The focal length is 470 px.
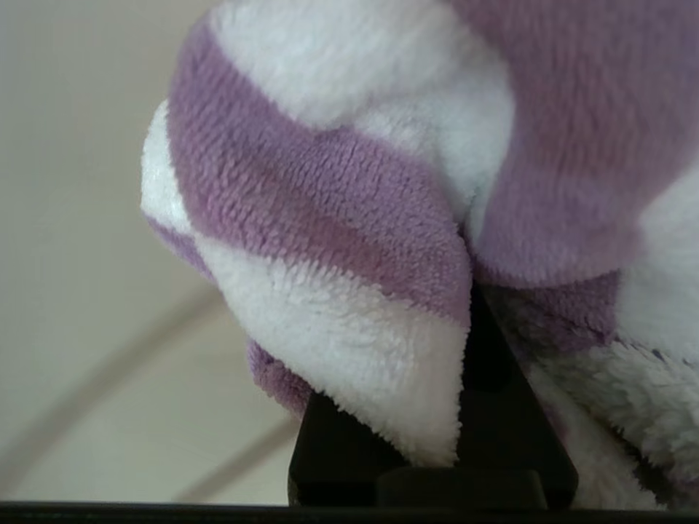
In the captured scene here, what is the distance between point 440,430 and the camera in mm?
75

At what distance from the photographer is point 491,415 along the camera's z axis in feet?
0.262

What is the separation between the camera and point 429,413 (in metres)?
0.075

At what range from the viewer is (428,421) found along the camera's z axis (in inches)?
2.94

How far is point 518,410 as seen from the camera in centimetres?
8.0
